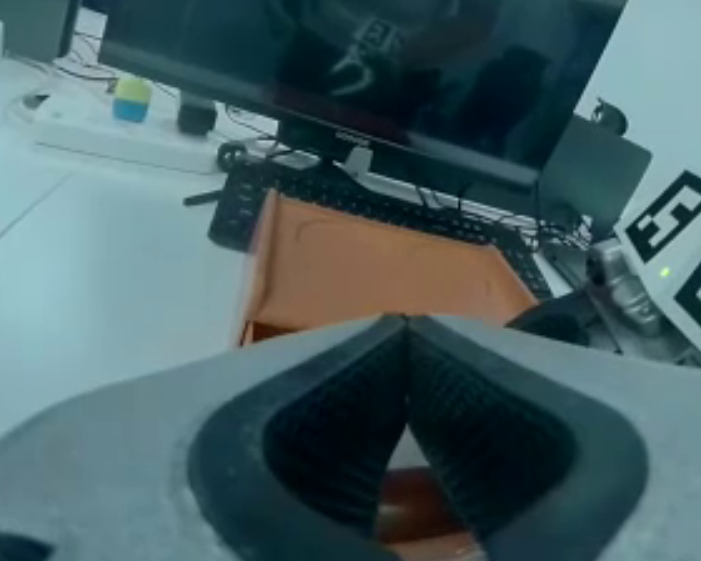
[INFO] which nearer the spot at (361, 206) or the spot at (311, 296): The spot at (311, 296).
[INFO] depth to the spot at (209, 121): 17.9 inches.
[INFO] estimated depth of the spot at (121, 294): 11.3 inches.
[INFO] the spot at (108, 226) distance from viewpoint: 13.0 inches.
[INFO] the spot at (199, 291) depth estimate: 12.7 inches.
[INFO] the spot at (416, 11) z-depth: 13.5 inches.
